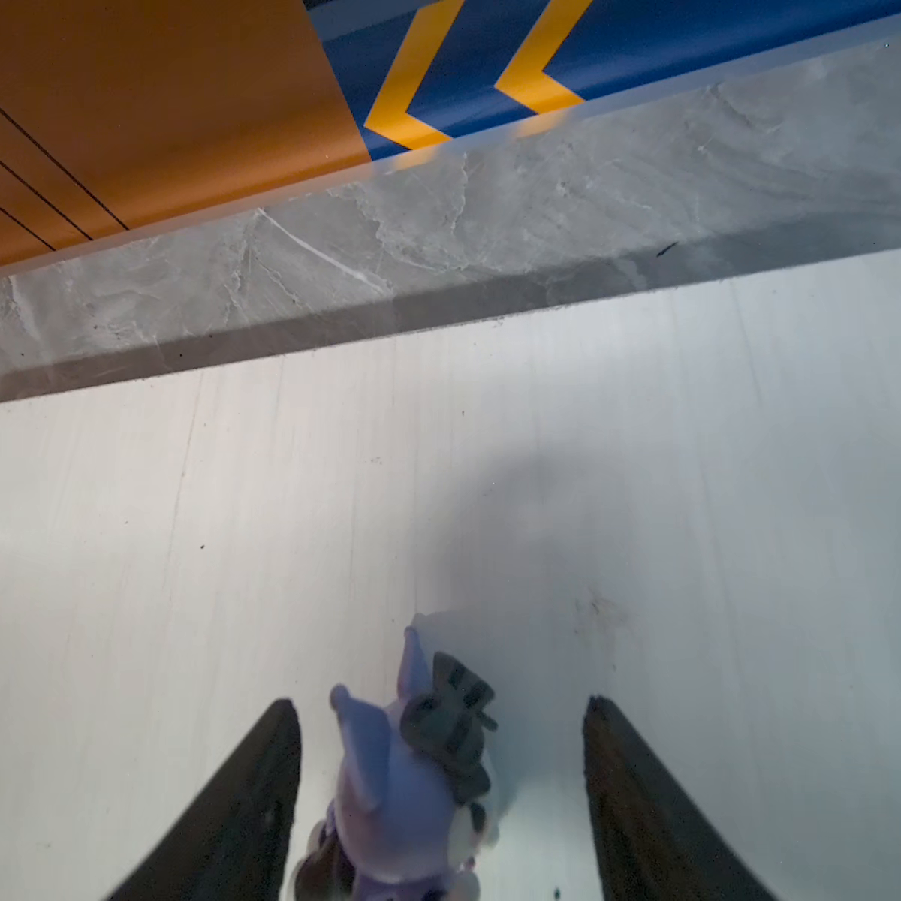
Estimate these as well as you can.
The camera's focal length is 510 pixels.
The purple figurine seen at <404, 830> sideways from the fingers: how far?
0.7 centimetres left

